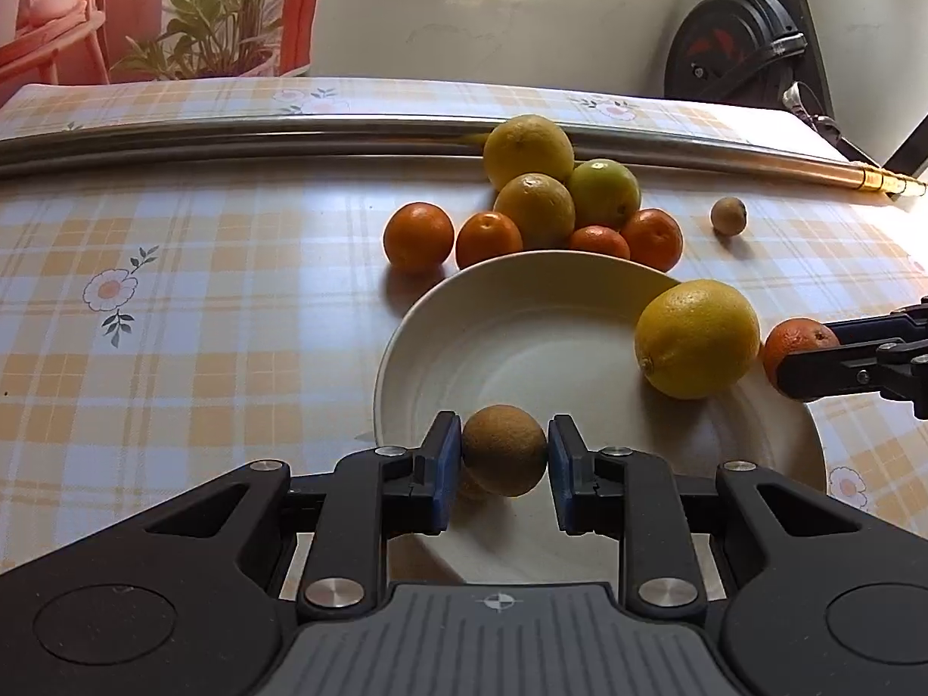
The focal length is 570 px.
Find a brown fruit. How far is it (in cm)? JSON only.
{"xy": [505, 452], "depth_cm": 13.9}
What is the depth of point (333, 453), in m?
0.210
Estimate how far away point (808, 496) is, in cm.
8.0
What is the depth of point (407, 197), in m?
0.344
